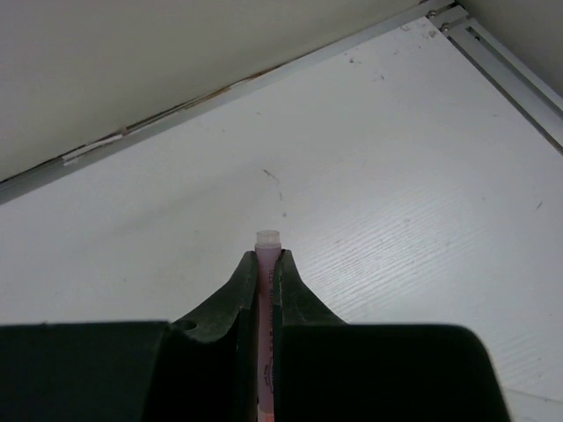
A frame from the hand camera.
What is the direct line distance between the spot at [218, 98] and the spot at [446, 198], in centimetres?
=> 28.8 centimetres
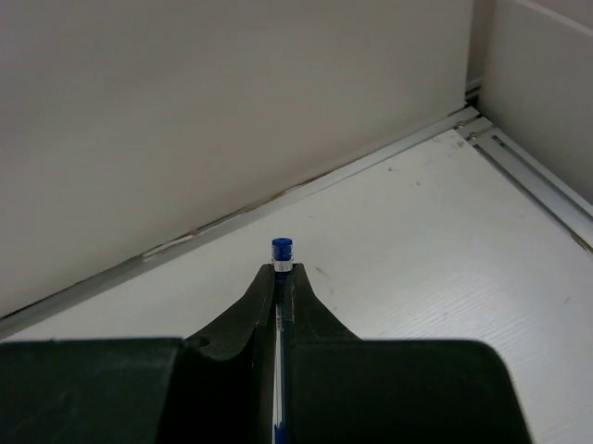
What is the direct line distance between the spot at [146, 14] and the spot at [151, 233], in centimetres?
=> 29.1 centimetres
